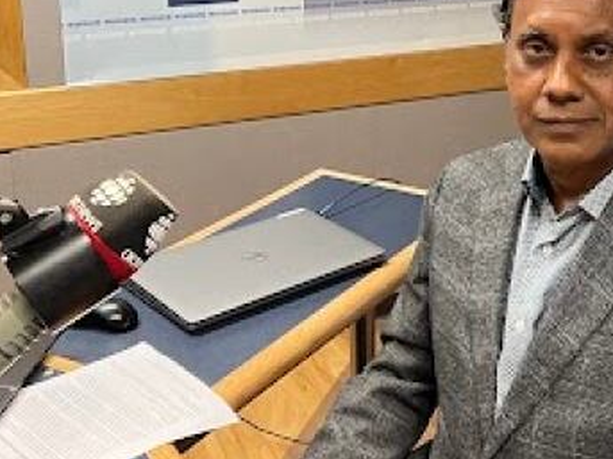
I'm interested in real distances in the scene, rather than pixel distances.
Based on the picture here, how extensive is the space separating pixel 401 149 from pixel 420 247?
175 cm

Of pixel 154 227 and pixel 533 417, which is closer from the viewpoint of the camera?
pixel 154 227

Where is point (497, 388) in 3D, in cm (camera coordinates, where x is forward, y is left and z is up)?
(136, -23, -19)

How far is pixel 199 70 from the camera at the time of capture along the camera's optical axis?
9.75 feet

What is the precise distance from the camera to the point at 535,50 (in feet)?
4.30

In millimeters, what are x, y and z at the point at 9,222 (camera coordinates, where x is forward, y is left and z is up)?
(1057, 267, 8)

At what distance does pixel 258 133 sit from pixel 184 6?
395 mm

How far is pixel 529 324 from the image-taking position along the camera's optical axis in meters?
1.36

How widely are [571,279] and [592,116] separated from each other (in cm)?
19

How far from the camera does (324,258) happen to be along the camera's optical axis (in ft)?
6.63

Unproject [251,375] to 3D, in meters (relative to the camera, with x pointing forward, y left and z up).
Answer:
(1.67, 0.08, -0.21)

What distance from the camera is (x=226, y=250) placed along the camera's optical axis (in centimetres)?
205

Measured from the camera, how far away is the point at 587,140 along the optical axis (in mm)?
1309

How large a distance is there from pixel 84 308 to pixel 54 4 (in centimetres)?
190

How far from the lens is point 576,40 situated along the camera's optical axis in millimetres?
1277

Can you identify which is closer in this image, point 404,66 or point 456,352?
point 456,352

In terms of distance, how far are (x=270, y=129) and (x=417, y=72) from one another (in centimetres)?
47

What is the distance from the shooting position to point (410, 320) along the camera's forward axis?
152 cm

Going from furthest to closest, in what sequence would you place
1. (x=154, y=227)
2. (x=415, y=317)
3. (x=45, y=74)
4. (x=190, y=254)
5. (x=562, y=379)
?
(x=45, y=74)
(x=190, y=254)
(x=415, y=317)
(x=562, y=379)
(x=154, y=227)

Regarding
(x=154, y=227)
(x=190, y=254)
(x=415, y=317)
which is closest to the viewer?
(x=154, y=227)

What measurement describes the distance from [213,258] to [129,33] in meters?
1.05

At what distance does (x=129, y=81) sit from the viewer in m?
2.88

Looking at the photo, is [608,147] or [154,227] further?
[608,147]
